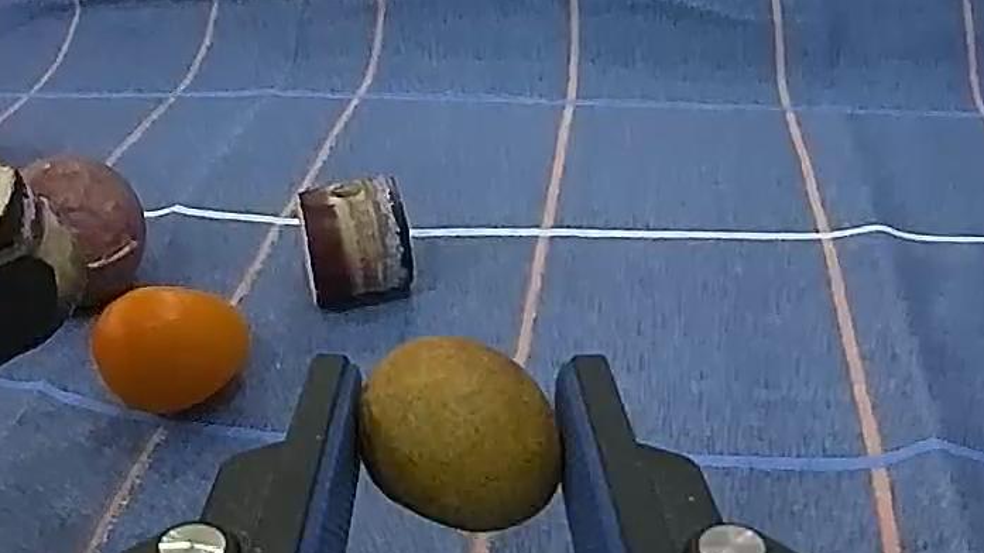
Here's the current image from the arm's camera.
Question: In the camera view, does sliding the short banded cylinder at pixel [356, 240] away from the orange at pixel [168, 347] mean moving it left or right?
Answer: right

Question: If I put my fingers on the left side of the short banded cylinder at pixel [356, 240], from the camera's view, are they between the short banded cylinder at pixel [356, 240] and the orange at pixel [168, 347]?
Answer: yes

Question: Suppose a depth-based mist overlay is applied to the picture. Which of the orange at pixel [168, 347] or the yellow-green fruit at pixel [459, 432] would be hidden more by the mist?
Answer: the orange

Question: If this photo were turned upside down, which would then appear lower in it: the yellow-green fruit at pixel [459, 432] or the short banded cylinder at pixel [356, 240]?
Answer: the short banded cylinder

